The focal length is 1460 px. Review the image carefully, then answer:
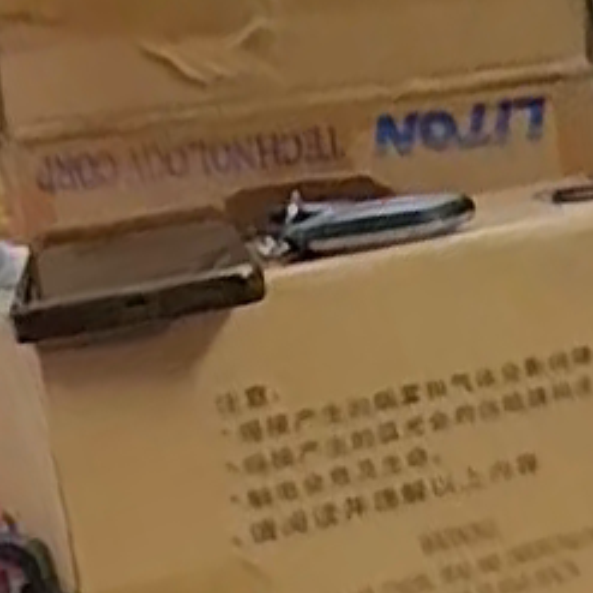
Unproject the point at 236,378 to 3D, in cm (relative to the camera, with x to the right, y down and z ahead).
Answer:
(-2.0, 2.7, 48.7)

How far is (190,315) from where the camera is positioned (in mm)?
466

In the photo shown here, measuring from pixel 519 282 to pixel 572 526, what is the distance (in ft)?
0.32

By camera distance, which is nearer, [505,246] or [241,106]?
[505,246]

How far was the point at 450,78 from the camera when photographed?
762 mm

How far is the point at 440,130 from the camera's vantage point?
0.76 meters

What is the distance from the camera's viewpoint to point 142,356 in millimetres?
472

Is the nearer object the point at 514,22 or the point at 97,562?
the point at 97,562

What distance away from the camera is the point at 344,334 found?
0.50 m

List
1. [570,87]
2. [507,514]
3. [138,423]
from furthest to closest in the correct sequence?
[570,87] → [507,514] → [138,423]

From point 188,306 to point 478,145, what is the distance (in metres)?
0.34

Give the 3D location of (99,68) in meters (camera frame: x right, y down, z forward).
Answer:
(-0.107, -0.123, 0.801)

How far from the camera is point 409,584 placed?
0.53m

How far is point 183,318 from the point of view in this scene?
46.6 cm

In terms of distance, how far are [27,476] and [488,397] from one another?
19.1 cm

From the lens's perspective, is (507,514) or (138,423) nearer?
(138,423)

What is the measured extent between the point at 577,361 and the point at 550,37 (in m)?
0.28

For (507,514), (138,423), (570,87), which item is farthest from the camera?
(570,87)

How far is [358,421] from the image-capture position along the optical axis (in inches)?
20.18

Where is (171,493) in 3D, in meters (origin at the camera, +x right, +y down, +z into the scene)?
(-0.042, 0.066, 0.488)

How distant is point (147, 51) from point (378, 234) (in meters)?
0.29

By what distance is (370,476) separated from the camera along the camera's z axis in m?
0.52

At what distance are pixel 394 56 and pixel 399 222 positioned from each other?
26.2 centimetres
